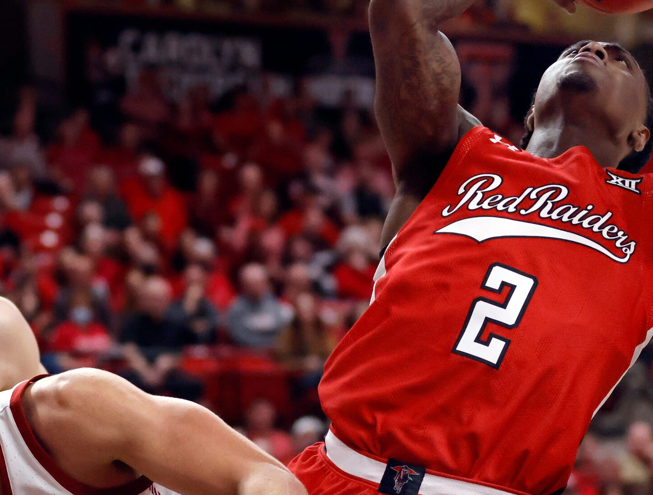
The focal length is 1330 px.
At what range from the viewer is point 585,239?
263cm

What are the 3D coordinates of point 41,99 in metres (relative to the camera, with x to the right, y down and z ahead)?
(-2.86, -1.49, 13.38)

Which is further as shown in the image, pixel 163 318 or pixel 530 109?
pixel 163 318

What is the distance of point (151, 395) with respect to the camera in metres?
2.52

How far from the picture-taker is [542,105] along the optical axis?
2920 millimetres

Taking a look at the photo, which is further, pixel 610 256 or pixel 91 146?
pixel 91 146

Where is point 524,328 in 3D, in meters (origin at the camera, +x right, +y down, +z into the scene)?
(0.38, 0.16, 2.52)

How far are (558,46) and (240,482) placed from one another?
13.9m

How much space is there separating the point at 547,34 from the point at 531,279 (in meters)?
14.0

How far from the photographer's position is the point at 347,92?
1473cm

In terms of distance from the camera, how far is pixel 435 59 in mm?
2654

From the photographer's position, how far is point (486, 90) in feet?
49.7

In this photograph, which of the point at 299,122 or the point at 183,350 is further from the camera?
the point at 299,122

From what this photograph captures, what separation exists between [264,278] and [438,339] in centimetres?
744

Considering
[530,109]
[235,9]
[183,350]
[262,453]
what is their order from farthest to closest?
[235,9] > [183,350] > [530,109] > [262,453]

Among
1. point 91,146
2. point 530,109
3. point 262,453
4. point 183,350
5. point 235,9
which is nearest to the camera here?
point 262,453

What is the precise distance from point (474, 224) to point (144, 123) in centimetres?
1106

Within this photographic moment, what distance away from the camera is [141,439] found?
2.46m

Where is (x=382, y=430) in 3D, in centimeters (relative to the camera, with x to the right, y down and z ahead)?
(11, 35, 252)

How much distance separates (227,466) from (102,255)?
25.9ft

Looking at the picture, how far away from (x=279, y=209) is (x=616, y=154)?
32.5ft

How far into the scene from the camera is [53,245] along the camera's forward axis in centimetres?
1036

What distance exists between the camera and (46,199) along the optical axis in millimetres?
11206
